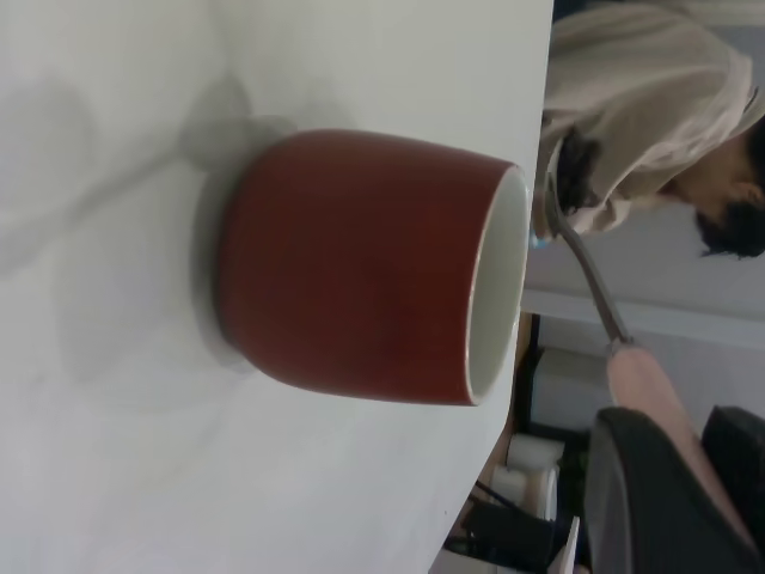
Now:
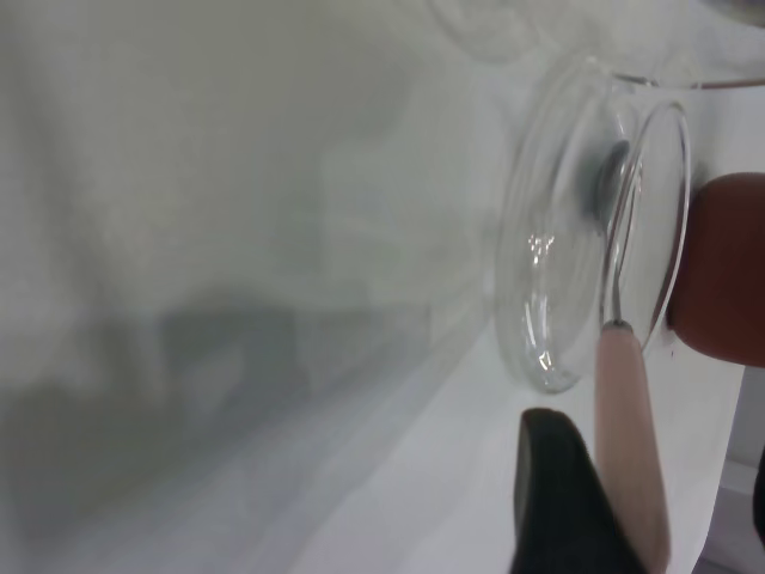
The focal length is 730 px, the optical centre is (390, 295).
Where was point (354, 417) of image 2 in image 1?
out of view
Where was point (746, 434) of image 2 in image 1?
[575, 267]
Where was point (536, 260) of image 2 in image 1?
out of view
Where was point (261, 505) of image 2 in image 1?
out of view
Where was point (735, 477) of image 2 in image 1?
[568, 309]
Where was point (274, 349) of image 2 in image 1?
out of view
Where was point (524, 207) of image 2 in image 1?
out of view
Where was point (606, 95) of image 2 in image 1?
out of view
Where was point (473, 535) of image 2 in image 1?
out of view
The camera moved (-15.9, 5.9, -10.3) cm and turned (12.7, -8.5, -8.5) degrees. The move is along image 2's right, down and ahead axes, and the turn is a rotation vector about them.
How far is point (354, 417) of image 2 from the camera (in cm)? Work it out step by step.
Match in image 1: out of view, so can't triangulate
Depth by eye ~ 13.9 cm
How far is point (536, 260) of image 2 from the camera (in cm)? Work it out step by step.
Match in image 1: out of view, so can't triangulate
Depth by eye ~ 20.1 cm
